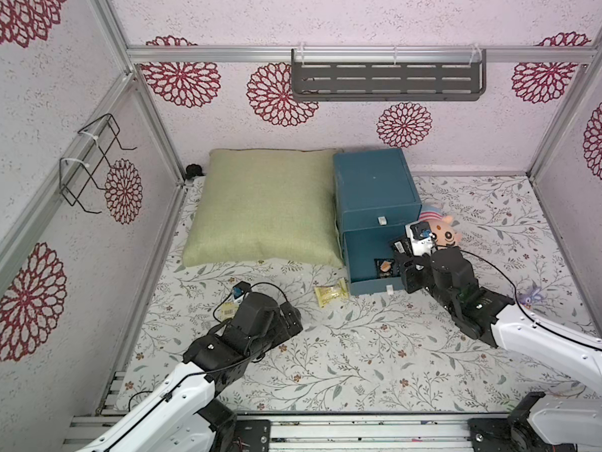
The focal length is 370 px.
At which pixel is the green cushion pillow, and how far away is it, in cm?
(292, 216), 97.6 cm
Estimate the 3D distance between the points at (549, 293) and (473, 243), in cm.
22.7
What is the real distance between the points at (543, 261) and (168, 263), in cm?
103.4
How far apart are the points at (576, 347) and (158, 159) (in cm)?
115.9
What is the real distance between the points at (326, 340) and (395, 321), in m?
0.18
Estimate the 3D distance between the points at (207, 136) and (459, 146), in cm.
80.9
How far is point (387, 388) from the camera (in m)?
0.82
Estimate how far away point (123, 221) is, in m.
0.97
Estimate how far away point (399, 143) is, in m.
1.21
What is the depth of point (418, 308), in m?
0.94
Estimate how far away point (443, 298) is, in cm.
68.0
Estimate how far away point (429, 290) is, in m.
0.72
